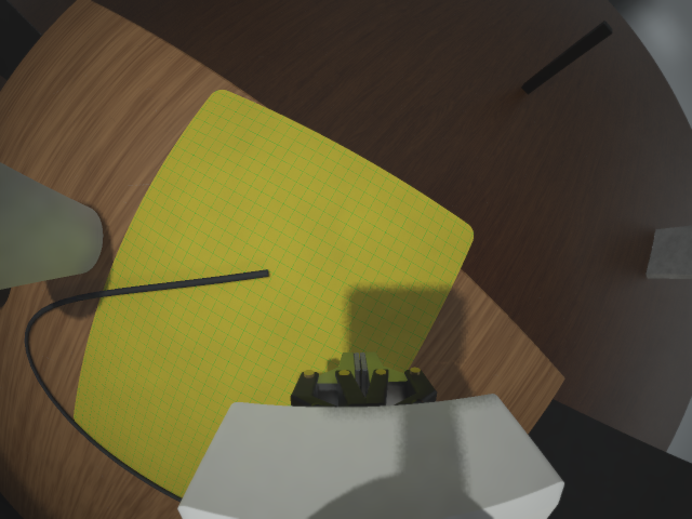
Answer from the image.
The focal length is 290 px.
From the look of it, the cup at <43, 233> is 0.094 m from the camera.
The estimated distance from the cup at <43, 233> to the spot at pixel <372, 324> is 0.208 m.
The spot at pixel <558, 164> lies at a distance from the spot at pixel <287, 369> of about 1.307 m.
The spot at pixel <145, 185> appears at a camera distance of 0.165 m.
